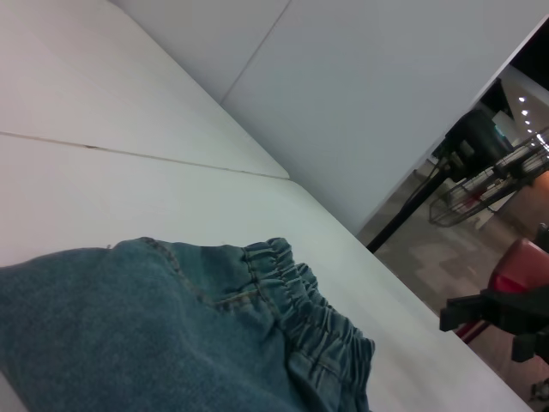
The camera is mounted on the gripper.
Who's closer to the camera, the spot at pixel (268, 27) or the spot at pixel (401, 283)? -> The spot at pixel (401, 283).
Who's closer to the camera, the spot at pixel (233, 139) or the spot at pixel (164, 36)? -> The spot at pixel (233, 139).
Who's closer to the camera, the spot at pixel (457, 266) or the spot at pixel (88, 196)? -> The spot at pixel (88, 196).
Range to the spot at pixel (31, 153)? -> 17.5 in.
Roughly how far is the spot at pixel (457, 266) from the spot at pixel (268, 27) in the actual scene? -> 130.9 in.
